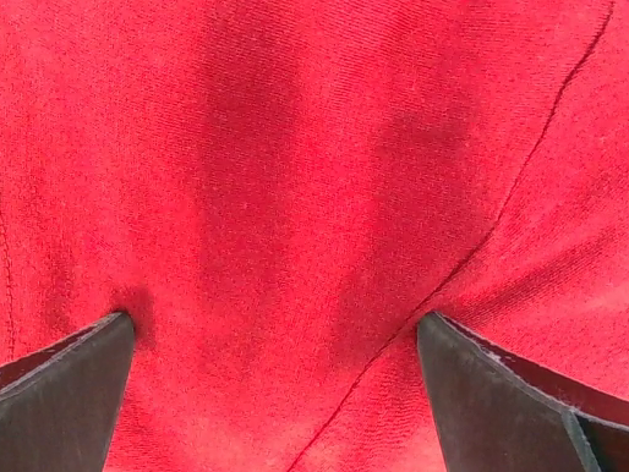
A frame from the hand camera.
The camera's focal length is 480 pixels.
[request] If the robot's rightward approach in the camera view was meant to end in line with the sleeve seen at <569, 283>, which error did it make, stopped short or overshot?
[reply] stopped short
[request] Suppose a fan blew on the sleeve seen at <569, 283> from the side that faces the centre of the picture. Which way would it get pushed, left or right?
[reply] right
